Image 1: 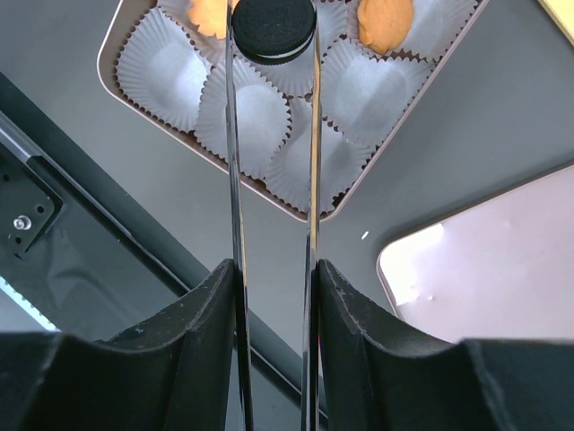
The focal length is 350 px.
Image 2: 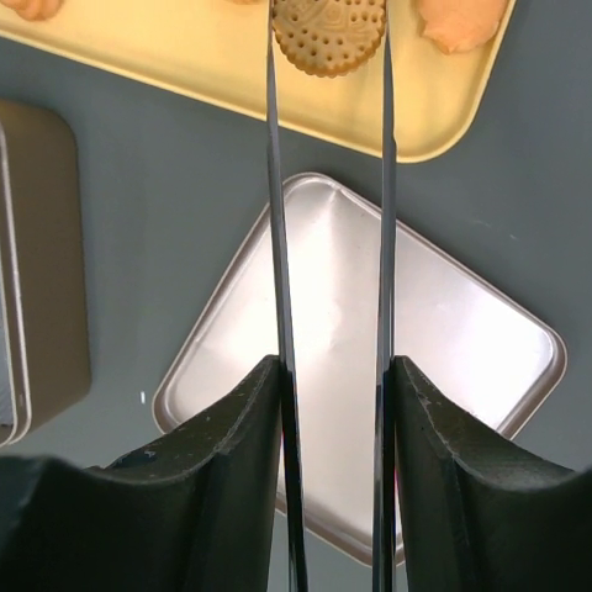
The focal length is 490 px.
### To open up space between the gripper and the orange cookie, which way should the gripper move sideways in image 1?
Left

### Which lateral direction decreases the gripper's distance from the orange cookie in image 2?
Right

